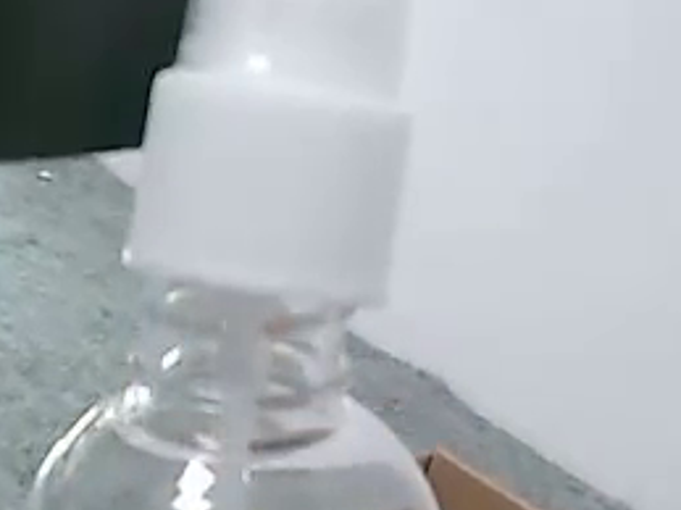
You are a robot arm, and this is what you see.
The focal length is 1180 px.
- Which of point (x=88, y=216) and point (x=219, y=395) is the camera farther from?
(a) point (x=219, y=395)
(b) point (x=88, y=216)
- (b) point (x=88, y=216)
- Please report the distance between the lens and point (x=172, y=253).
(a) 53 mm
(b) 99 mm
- (b) 99 mm
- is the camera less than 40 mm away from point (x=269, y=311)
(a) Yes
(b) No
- (b) No
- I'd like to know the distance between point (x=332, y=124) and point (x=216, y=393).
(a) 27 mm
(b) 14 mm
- (a) 27 mm
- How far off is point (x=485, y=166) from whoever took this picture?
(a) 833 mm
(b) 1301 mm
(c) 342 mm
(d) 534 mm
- (d) 534 mm
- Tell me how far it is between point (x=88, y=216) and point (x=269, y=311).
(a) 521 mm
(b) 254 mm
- (a) 521 mm
